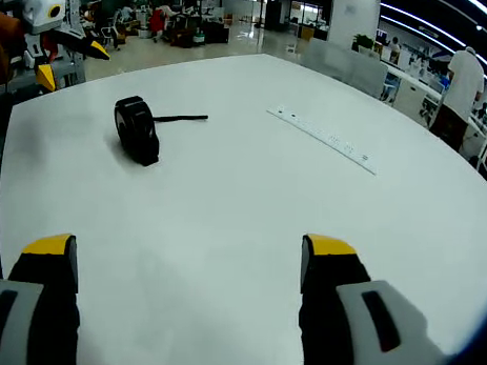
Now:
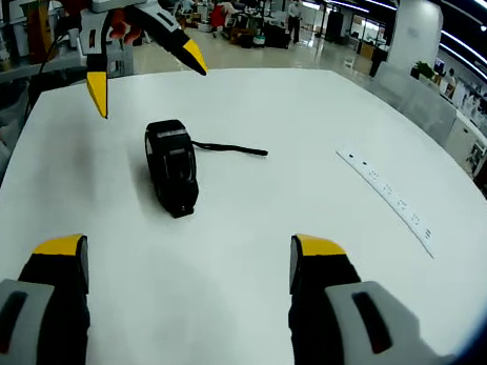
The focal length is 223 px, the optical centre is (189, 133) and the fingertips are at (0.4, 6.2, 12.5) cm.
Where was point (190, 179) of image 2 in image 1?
[151, 134]
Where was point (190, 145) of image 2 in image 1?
[149, 110]
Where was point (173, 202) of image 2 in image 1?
[141, 154]
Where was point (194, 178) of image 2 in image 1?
[154, 134]
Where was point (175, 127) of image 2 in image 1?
[136, 100]
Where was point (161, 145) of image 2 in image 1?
[128, 111]
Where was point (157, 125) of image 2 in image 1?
[123, 101]
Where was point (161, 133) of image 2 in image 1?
[127, 104]
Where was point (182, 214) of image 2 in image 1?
[150, 162]
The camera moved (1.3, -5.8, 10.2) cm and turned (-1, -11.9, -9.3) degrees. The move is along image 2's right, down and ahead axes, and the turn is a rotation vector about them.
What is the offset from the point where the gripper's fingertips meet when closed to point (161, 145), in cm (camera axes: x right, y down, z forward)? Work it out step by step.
Match in image 1: (128, 111)
Lens distortion: small
Without the rotation = (128, 111) rotated by (1, 11.9, 9.3) degrees = (180, 102)
Parallax in y = 102 - 145 = -43 px
Pixels from centre = 102 - 133 = -31 px
Depth = (focal length × move down - pixels from centre × move ahead) / parallax = (223 × (-5.8) - (-31) × 10.2) / (-43) = (-1293.4 - (-316.2)) / (-43) = -977.2 / (-43) = 22.7 cm
Right of the camera = (x - centre x) × depth / focal length = (161 - 189) × 22.7 / 223 = -2.9 cm
Down from the camera = (y - centre y) × depth / focal length = (145 - 133) × 22.7 / 223 = 1.2 cm
Offset = (right, down, depth) - fingertips = (-2.9, 1.2, 22.7) - (0.4, 6.2, 12.5) = (-3.3, -5.0, 10.2) cm
Between the fingers? no
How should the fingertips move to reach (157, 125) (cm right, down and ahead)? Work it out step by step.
Match in image 1: (123, 101)
Lens distortion: too large to triangulate
Estimated depth ≈ 25.1 cm
Right of the camera = (x - centre x) × depth / focal length = (157 - 189) × 25.1 / 223 = -3.6 cm
Down from the camera = (y - centre y) × depth / focal length = (125 - 133) × 25.1 / 223 = -0.9 cm
Offset = (right, down, depth) - fingertips = (-3.6, -0.9, 25.1) - (0.4, 6.2, 12.5) = (-4.0, -7.1, 12.6) cm
Between the fingers? no
